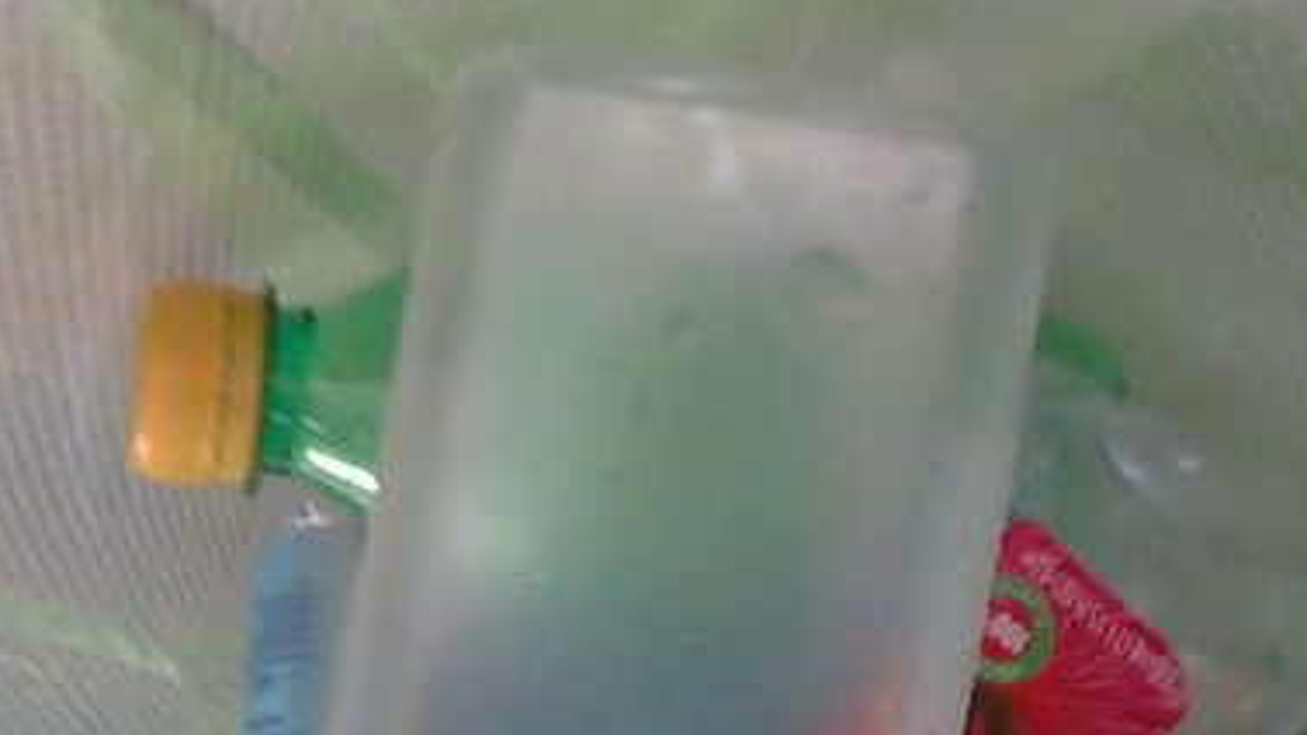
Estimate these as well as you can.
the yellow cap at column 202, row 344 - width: 19mm
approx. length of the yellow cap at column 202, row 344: 30mm
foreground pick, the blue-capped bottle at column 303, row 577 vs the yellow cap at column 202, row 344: the yellow cap
